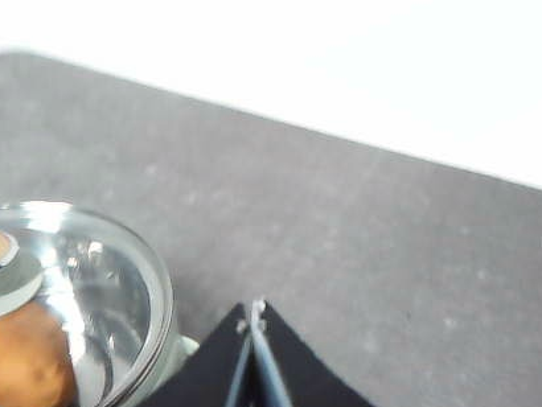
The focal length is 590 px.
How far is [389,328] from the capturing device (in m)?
0.585

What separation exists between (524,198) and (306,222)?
27.9cm

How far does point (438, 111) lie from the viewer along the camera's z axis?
77.9 cm

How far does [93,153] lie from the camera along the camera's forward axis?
0.796 metres

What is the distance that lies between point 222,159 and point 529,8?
0.403m

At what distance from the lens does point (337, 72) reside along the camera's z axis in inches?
31.87

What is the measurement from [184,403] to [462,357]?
0.526 m

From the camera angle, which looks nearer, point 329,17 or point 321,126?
point 329,17

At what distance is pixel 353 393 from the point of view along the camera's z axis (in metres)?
0.091

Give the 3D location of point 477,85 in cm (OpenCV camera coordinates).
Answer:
(25.2, -14.5, 73.8)

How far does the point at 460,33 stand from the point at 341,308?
0.359 meters

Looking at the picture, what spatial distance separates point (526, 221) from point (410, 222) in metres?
0.139

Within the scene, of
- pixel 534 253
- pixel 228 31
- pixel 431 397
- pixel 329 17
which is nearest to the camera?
pixel 431 397

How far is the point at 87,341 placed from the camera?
0.499 metres

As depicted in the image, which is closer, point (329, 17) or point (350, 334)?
point (350, 334)

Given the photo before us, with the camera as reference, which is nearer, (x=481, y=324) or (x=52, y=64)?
(x=481, y=324)

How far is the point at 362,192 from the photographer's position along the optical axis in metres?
0.754

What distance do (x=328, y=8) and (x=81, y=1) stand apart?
41.1 centimetres

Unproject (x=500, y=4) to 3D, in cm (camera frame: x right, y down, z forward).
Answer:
(25.5, -22.2, 67.6)

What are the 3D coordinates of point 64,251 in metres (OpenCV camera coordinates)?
(-0.167, 0.039, 0.476)

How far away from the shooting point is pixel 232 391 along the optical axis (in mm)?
92

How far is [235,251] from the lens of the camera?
661 mm

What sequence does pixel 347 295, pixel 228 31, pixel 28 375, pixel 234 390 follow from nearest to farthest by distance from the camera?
1. pixel 234 390
2. pixel 28 375
3. pixel 347 295
4. pixel 228 31
